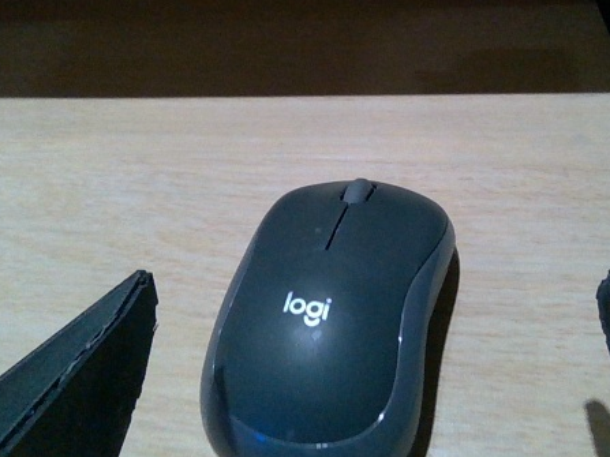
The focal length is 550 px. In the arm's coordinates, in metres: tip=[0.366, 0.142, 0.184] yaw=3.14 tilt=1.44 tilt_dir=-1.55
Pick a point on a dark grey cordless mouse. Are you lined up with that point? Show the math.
Dark grey cordless mouse: at (330, 328)
Going straight down, the gripper lands at: (381, 378)
Gap right in the picture ≈ -0.011 m
Gap up in the picture ≈ 0.010 m
Picture right, in the arm's axes = (cos(yaw), sin(yaw)) = (cos(3.14), sin(3.14)) = (-1.000, 0.002)
Picture up, in the arm's axes = (-sin(yaw), cos(yaw)) = (-0.002, -1.000)
Move = gap right × picture right + gap up × picture up = -0.011 × (-1.000, 0.002) + 0.010 × (-0.002, -1.000) = (0.011, -0.010) m
New position = tip + move = (0.366, 0.142) + (0.011, -0.010) = (0.377, 0.132) m
Distance to move = √(0.011² + (-0.010)²) = 0.015 m
Lined up (within 0.02 m)? 0.015 < 0.02, so yes
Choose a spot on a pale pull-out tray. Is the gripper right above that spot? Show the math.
Pale pull-out tray: at (55, 193)
Going straight down, the gripper lands at: (381, 378)
Gap right in the picture ≈ -0.126 m
Gap up in the picture ≈ 0.102 m
Picture right, in the arm's axes = (cos(yaw), sin(yaw)) = (cos(3.14), sin(3.14)) = (-1.000, 0.002)
Picture up, in the arm's axes = (-sin(yaw), cos(yaw)) = (-0.002, -1.000)
Move = gap right × picture right + gap up × picture up = -0.126 × (-1.000, 0.002) + 0.102 × (-0.002, -1.000) = (0.126, -0.102) m
New position = tip + move = (0.366, 0.142) + (0.126, -0.102) = (0.492, 0.040) m
Distance to move = √(0.126² + (-0.102)²) = 0.162 m
Lined up (within 0.02 m)? 0.162 ≥ 0.02, so no
